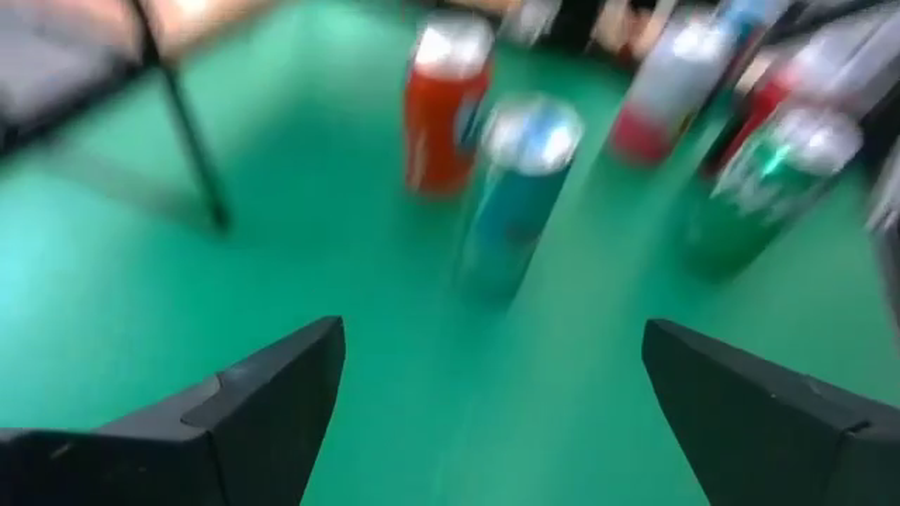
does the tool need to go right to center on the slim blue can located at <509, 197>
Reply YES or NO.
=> YES.
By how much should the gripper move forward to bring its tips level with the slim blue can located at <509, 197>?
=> 0.155 m.
